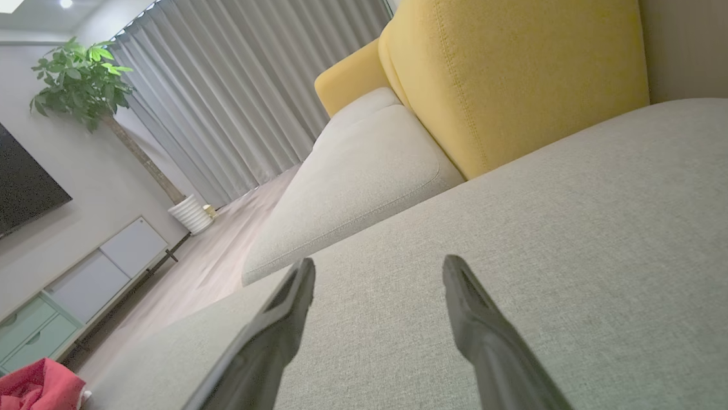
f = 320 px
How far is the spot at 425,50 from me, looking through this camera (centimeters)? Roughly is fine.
56 cm.
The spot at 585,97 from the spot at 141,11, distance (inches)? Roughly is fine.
Looks like 174 in.
